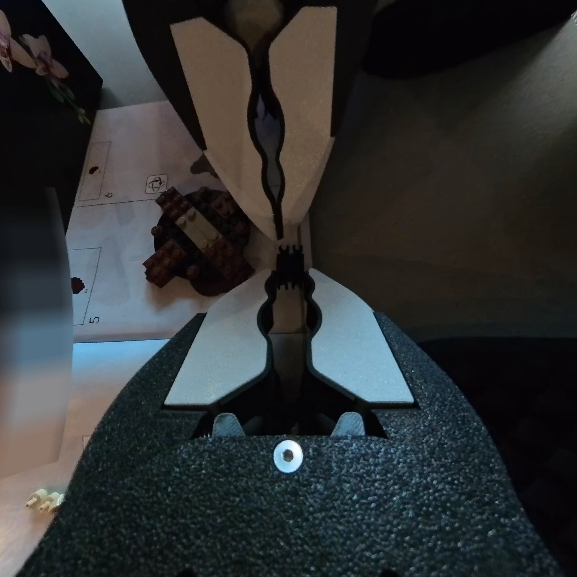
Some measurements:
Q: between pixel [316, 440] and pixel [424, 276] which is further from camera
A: pixel [424, 276]
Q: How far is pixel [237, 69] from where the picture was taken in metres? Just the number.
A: 0.096
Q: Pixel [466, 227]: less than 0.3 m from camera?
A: yes
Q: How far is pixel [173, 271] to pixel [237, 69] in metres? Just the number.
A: 0.107
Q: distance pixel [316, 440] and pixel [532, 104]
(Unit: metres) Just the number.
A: 0.251
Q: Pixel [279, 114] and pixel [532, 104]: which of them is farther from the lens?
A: pixel [532, 104]
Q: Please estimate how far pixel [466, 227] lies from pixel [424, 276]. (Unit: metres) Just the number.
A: 0.041
